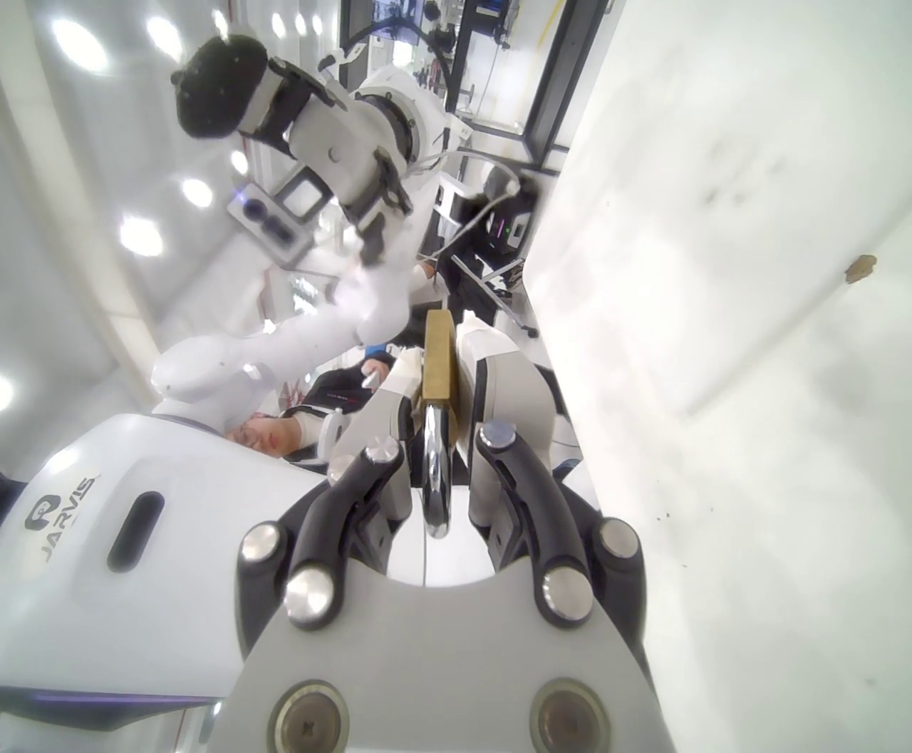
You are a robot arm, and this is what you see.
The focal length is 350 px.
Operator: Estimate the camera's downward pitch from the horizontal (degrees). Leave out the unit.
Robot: 10
